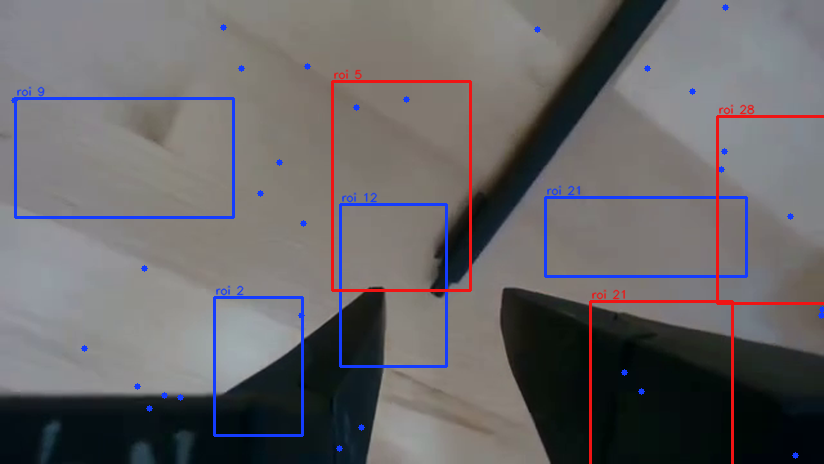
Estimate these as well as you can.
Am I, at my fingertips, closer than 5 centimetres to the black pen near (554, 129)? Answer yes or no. No.
